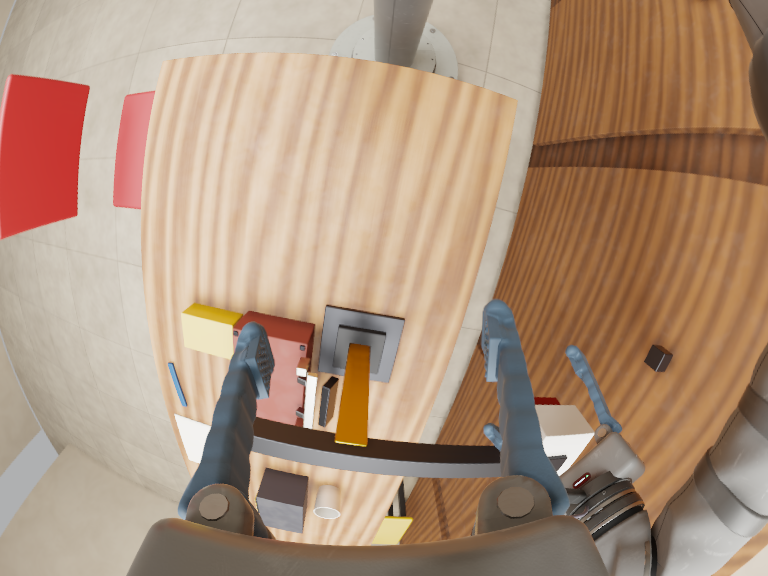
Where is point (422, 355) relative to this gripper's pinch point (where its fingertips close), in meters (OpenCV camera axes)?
(0.084, 0.109, 0.428)

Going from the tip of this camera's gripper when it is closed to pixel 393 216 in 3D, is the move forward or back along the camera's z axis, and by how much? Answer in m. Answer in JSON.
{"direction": "forward", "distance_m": 0.333}

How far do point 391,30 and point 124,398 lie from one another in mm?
2760

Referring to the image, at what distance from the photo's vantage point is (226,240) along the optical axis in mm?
512

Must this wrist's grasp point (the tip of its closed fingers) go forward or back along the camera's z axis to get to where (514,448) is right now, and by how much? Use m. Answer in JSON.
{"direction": "back", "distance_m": 0.100}

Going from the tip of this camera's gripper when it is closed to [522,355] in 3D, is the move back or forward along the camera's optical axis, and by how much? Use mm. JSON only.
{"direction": "back", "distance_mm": 57}

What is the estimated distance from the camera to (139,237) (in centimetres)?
125.4

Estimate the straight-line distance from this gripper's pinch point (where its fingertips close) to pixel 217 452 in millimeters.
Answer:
110

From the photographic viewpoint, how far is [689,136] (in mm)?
370

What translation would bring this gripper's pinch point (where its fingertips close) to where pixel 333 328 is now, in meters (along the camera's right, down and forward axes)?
(-0.089, 0.048, 0.389)

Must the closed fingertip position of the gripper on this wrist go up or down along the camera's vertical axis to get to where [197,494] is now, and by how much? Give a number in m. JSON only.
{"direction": "down", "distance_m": 0.030}

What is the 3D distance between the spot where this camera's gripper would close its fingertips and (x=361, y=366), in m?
0.33

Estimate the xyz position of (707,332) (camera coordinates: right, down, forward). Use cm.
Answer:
(58.2, 8.0, 32.0)

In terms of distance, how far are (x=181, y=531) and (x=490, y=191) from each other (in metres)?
0.56

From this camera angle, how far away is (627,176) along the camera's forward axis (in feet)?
1.87

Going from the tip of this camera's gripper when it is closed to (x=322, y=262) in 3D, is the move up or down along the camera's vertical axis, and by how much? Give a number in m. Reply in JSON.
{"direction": "up", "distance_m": 0.073}

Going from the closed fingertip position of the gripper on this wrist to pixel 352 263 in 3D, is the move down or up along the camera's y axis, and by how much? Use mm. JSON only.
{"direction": "up", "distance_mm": 71}

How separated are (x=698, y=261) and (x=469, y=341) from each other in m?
1.19

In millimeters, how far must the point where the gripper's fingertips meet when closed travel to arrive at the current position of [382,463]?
233

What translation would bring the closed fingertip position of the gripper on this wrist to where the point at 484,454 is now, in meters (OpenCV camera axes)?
(0.138, 0.191, 0.171)
